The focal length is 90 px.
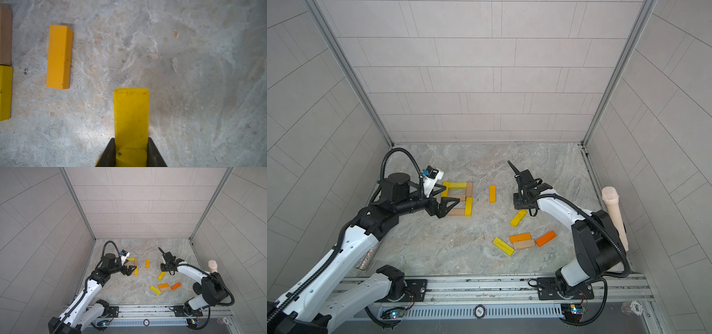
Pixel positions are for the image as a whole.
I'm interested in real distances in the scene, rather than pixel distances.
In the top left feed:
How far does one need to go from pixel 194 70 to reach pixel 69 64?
0.202 meters

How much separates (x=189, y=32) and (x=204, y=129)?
0.143 m

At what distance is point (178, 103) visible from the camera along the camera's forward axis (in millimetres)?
149

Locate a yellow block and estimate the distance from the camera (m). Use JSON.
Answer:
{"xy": [131, 114], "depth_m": 0.080}

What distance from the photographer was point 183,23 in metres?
0.144

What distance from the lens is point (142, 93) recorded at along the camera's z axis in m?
0.079

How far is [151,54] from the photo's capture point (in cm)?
14.9

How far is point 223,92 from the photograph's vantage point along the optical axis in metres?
0.142

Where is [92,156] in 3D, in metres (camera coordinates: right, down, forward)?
(-0.066, 0.112, 0.166)

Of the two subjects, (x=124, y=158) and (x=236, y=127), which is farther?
(x=236, y=127)

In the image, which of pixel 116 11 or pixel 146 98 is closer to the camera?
pixel 146 98

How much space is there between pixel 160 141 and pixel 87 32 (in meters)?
0.209

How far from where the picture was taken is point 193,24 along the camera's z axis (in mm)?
143

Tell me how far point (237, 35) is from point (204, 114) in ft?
0.389

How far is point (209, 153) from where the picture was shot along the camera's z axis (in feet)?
0.485

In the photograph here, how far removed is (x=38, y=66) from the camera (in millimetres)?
168

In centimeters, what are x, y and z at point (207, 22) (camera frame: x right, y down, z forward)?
(11.8, -9.3, 14.1)
